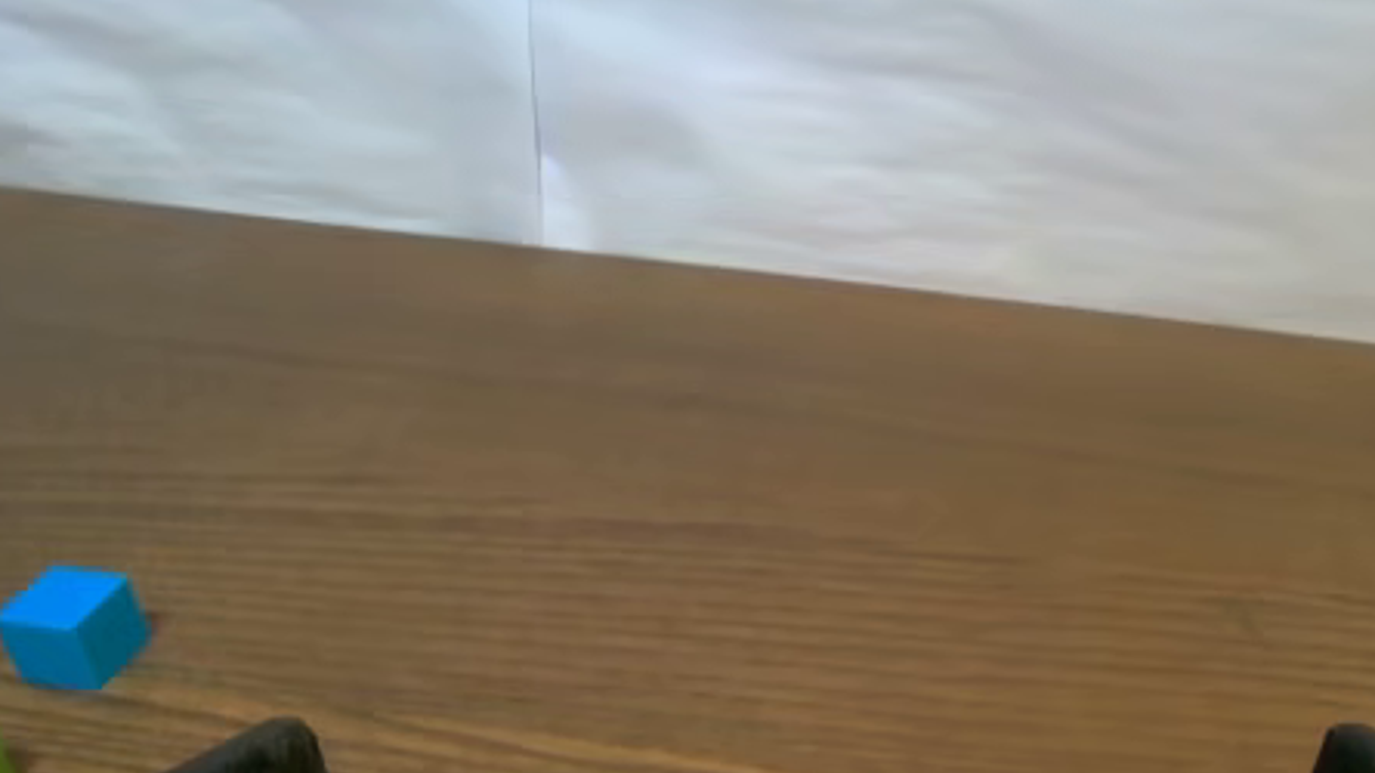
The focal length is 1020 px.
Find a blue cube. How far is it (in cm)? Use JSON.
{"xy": [72, 629], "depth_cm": 30.4}
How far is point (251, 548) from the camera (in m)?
0.38
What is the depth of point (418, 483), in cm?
42.4
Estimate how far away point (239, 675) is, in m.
0.33
